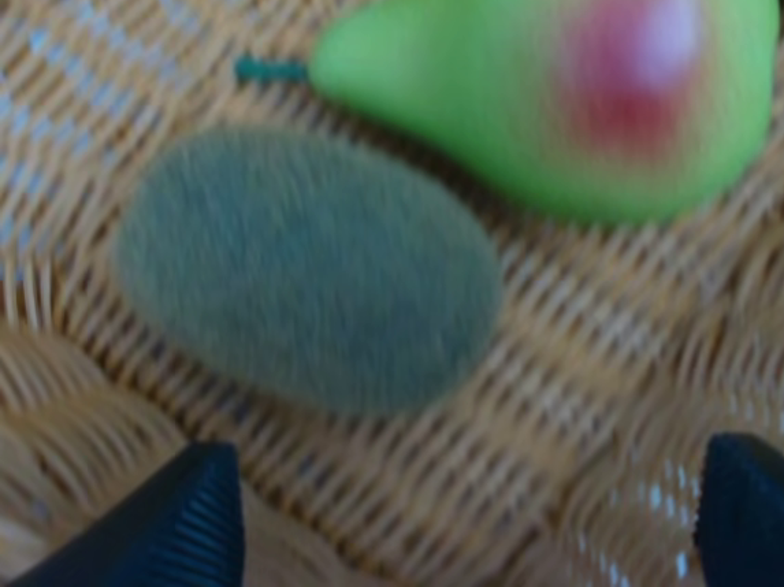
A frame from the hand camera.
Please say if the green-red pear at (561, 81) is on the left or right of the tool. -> The answer is right.
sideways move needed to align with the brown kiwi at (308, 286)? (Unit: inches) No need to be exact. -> Probably 1 inch left.
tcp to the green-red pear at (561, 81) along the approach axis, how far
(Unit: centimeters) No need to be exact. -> About 5 centimeters.
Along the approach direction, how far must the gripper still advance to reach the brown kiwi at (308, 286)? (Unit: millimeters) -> 32 millimeters forward.
